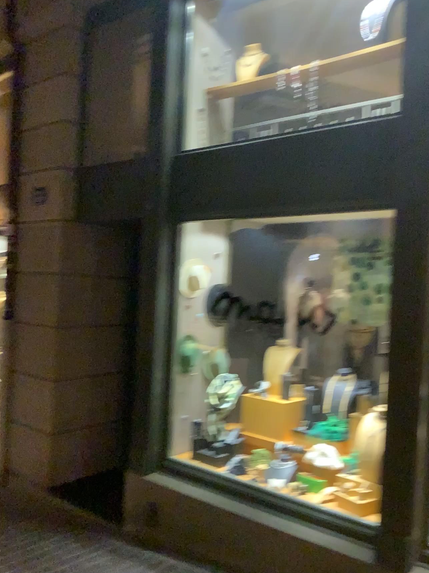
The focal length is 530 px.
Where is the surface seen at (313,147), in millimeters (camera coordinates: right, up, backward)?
(610, 856, -3290)

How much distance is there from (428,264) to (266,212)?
1.16 metres

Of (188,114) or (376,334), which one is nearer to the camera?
(188,114)

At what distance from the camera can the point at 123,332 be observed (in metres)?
4.84

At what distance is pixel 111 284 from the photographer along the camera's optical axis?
480cm

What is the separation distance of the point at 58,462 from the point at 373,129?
3799 mm

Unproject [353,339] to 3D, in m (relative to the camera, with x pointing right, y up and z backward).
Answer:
(1.17, -0.45, -4.47)

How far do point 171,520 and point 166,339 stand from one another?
128 cm

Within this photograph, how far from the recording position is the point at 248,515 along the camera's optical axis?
3.33m

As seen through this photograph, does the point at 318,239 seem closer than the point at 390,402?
No

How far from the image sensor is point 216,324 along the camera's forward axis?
4.48 m

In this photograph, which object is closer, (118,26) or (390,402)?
(390,402)

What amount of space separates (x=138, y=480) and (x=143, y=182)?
89.4 inches

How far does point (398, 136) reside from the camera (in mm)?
2870

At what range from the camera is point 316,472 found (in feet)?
11.9

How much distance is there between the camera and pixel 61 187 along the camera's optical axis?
475cm

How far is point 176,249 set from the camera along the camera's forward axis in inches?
160

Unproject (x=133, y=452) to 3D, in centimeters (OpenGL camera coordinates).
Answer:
(-62, -127, -407)

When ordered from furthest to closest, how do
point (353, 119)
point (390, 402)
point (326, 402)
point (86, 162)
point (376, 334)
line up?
point (86, 162) → point (376, 334) → point (326, 402) → point (353, 119) → point (390, 402)

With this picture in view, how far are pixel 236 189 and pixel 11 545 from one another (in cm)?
294

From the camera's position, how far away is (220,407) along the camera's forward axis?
4.09 meters

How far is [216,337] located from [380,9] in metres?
2.66

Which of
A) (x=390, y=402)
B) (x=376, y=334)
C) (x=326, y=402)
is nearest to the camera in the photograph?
(x=390, y=402)
